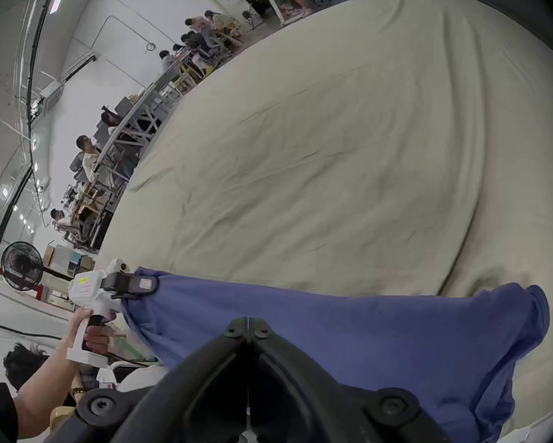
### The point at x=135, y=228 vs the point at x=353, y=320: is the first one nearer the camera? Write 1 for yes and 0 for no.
0

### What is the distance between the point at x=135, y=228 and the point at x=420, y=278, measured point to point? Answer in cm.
I'd say 75.8 cm.

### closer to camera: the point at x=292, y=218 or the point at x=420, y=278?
That would be the point at x=420, y=278.

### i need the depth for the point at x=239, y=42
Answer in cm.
The depth is 367.4 cm.

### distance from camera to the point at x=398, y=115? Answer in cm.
24.7 cm.

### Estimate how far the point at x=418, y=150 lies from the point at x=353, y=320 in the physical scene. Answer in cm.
I'd say 20.7 cm.

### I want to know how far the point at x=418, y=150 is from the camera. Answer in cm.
The depth is 21.3 cm.

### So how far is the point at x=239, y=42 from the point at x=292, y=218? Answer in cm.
It comes to 541.4 cm.

